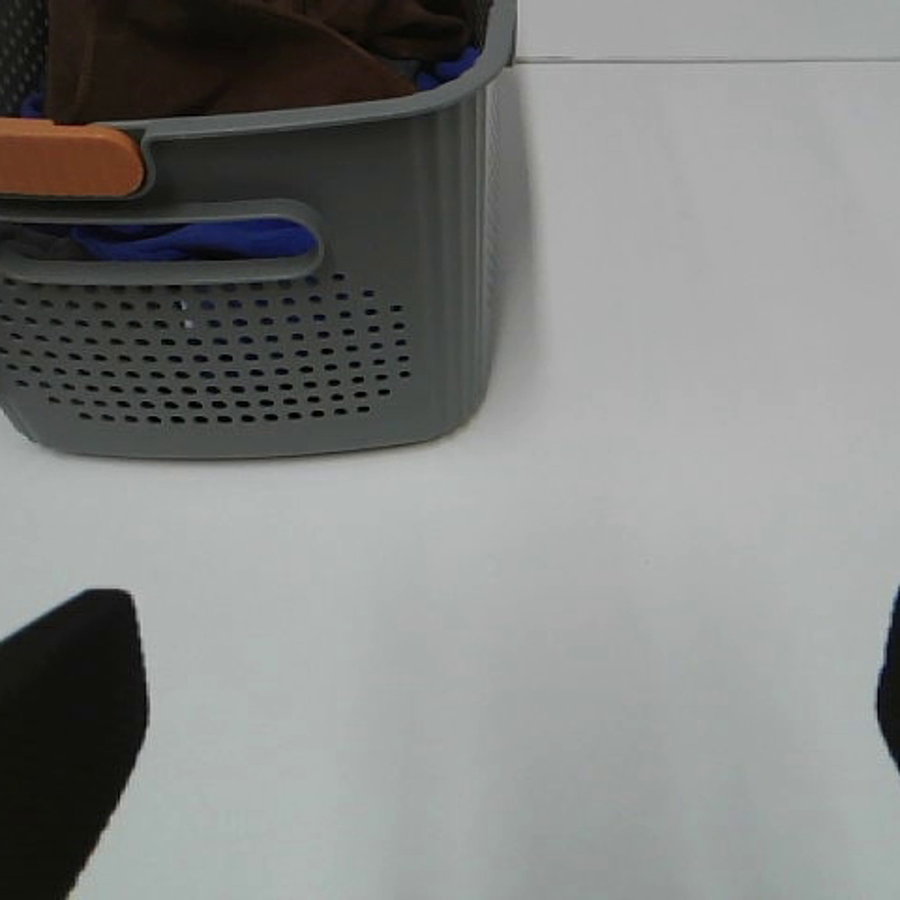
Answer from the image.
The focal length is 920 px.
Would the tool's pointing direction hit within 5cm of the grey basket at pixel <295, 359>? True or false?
False

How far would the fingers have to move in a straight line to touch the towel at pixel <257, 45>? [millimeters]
421mm

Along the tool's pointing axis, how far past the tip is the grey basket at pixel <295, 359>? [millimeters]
267mm

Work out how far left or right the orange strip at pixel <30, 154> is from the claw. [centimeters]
Left by 15cm

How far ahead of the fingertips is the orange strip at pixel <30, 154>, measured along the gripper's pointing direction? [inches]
8in

